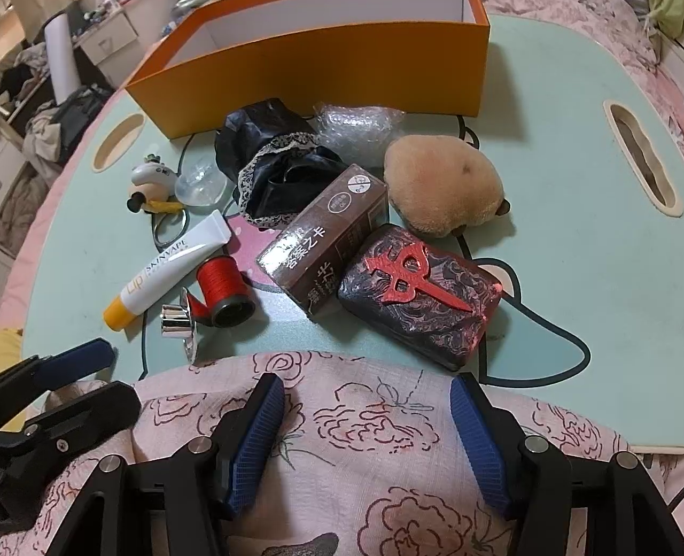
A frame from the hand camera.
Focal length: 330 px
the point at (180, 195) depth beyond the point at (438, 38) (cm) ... 5.2
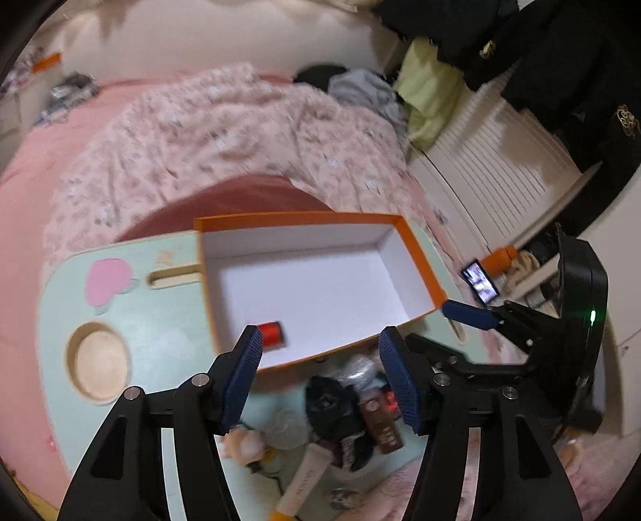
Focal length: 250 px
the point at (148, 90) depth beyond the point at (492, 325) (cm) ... 52.5
